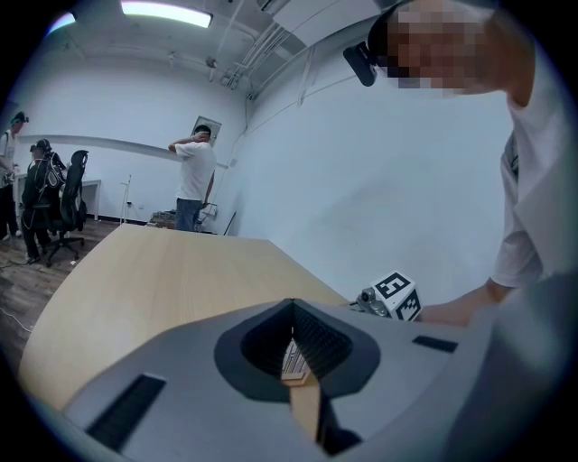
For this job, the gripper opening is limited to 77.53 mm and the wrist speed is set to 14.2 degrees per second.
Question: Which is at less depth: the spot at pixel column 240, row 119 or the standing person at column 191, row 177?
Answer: The standing person at column 191, row 177

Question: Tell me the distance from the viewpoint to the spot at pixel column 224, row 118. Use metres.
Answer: 1.96m

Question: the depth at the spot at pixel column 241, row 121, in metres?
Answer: 2.14m

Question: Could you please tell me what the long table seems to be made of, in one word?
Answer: Wood

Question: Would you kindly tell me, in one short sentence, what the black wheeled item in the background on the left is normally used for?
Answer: It is an office chair, normally used for sitting at a desk.

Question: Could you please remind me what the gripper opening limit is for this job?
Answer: 77.53 mm

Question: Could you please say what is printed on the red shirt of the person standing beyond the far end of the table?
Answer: The shirt is actually white.

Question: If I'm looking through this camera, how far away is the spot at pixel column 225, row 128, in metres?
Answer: 2.05m

